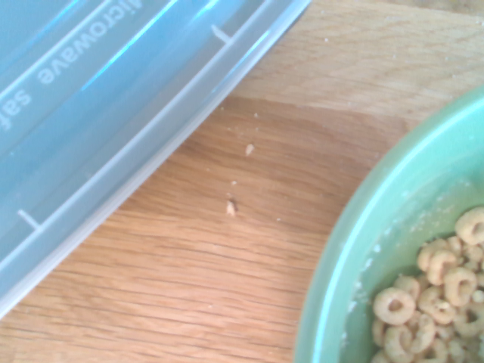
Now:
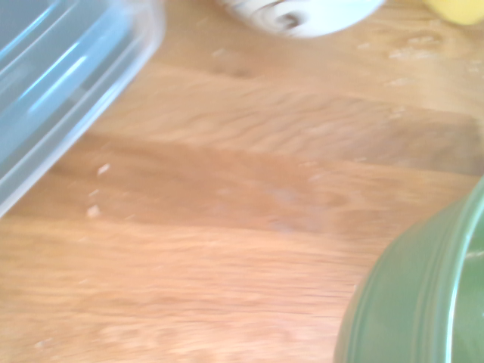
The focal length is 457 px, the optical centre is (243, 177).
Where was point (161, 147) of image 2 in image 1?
[332, 120]
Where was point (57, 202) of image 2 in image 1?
[188, 192]
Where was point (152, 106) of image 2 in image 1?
[323, 57]
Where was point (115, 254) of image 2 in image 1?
[257, 273]
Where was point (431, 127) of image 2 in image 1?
out of view
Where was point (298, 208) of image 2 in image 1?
out of view
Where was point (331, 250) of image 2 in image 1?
out of view
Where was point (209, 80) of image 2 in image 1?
[413, 17]
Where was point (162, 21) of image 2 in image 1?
out of view
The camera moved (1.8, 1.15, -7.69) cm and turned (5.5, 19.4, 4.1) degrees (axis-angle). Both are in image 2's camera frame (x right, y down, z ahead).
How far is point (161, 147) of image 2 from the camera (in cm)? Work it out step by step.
In image 1: (332, 120)
Lens distortion: small
Corrected for the turn = (332, 120) rotated by (-5.5, -19.4, -4.1) degrees = (173, 164)
Disparity in y = 164 - 147 = 17 px
Pixels from centre = 164 - 177 = -13 px
Depth = (focal length * move down - pixels from centre * move ahead) / disparity = (457 * 1.15 - (-13) * (-7.69)) / 17 = (525.55 - 99.97) / 17 = 425.58 / 17 = 25.0 cm
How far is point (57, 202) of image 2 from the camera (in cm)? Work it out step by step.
In image 1: (188, 192)
Lens distortion: small
Corrected for the turn = (188, 192) rotated by (-5.5, -19.4, -4.1) degrees = (19, 251)
Disparity in y = 251 - 202 = 49 px
Pixels from centre = 251 - 177 = 74 px
Depth = (focal length * move down - pixels from centre * move ahead) / disparity = (457 * 1.15 - 74 * (-7.69)) / 49 = (525.55 - (-569.06)) / 49 = 1094.61 / 49 = 22.3 cm
